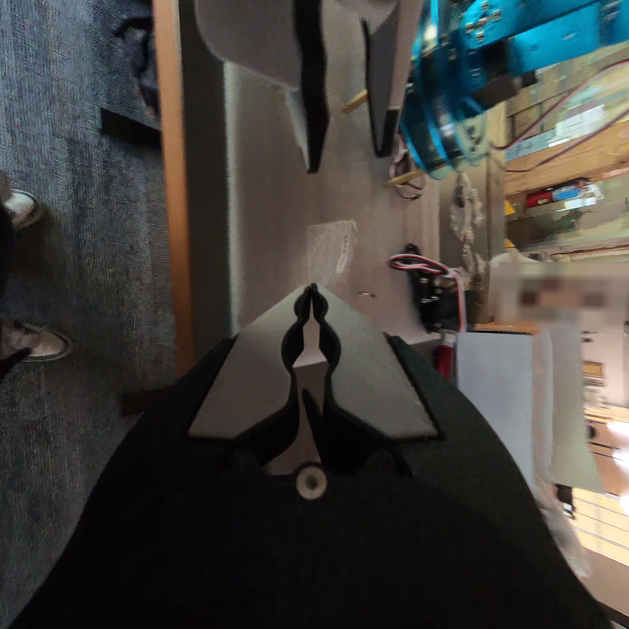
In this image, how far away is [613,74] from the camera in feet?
9.37

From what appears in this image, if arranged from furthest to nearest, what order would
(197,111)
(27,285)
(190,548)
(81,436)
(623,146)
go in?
(623,146)
(81,436)
(27,285)
(197,111)
(190,548)

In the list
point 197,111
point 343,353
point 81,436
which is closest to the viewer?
point 343,353

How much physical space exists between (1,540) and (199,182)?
1.30m

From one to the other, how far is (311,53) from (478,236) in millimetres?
453

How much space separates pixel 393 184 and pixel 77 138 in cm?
120.6

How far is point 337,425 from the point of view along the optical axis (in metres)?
0.07

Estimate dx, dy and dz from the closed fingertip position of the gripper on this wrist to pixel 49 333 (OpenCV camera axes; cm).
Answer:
(-84.4, 7.6, 69.0)

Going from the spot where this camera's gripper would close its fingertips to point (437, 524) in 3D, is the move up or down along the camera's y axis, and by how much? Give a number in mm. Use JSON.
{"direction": "down", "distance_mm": 52}

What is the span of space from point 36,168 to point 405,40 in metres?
1.24

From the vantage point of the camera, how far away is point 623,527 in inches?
194.05

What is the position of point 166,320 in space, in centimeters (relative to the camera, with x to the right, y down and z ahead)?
(-61.1, 2.6, 109.2)

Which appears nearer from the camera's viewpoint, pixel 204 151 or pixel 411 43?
pixel 411 43

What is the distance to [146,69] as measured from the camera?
2.978ft

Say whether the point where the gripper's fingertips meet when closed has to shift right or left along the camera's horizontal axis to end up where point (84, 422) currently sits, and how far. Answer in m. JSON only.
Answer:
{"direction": "left", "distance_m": 0.791}

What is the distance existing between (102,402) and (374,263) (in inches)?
44.75

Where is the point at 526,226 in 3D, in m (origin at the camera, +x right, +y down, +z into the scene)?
(3.042, -1.259, 3.790)

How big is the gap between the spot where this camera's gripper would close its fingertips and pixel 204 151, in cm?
8.8

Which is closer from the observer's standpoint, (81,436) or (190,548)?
(190,548)

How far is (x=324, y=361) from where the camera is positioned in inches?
7.42

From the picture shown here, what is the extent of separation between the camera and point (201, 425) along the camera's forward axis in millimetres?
66

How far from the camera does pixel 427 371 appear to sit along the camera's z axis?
0.08 metres

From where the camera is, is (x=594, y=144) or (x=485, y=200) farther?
(x=594, y=144)

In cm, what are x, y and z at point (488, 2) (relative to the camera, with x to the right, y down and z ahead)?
(10.1, -18.1, 15.3)

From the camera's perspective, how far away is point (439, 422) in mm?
67

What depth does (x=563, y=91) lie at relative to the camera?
3087 mm

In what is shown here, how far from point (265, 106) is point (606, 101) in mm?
4744
